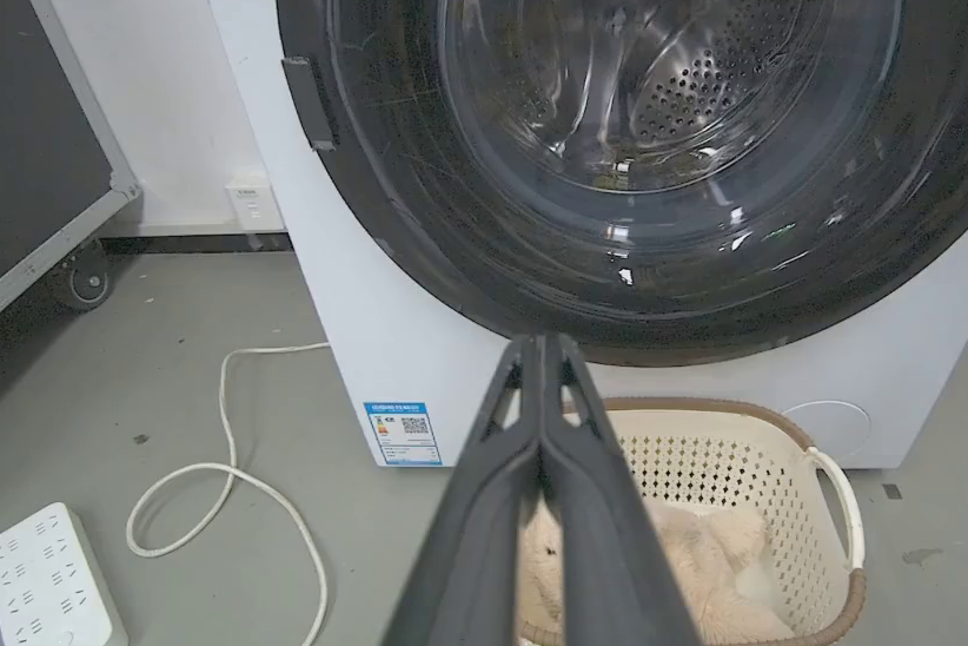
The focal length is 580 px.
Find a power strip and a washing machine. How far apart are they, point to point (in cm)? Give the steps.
Power strip: at (51, 599), depth ≈ 58.5 cm
Washing machine: at (658, 130), depth ≈ 46.0 cm
Gap in the image plane ≈ 75.9 cm
Depth gap = 58.5 - 46.0 = 12.5 cm
Straight-line distance = √(gap in the image plane² + depth gap²) = √(75.9² + 12.5²) = 76.9 cm
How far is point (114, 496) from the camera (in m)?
0.721
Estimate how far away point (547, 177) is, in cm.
47.7
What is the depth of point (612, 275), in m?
0.468
